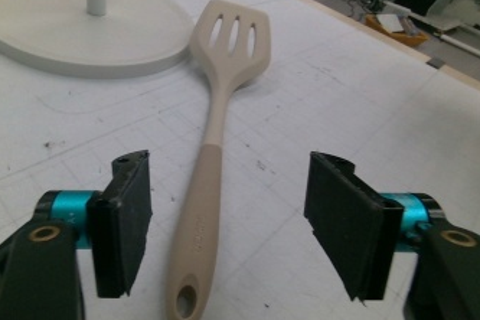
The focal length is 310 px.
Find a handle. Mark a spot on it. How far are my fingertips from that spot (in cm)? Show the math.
Where the fingertips would meet: pixel (225, 180), depth: about 11.4 cm
Handle: pixel (195, 238), depth: about 16.0 cm
Forward = object depth - fingertip depth = 16.0 - 11.4 = 4.6 cm
Right of the fingertips: about -1.2 cm
Down from the fingertips: about 3.3 cm
Distance = sqrt(forward^2 + right^2 + down^2) = sqrt(4.6^2 + (-1.2)^2 + 3.3^2) = 5.8 cm
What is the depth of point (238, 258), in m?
0.174
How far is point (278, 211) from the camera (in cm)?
20.4
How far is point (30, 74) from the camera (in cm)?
25.0
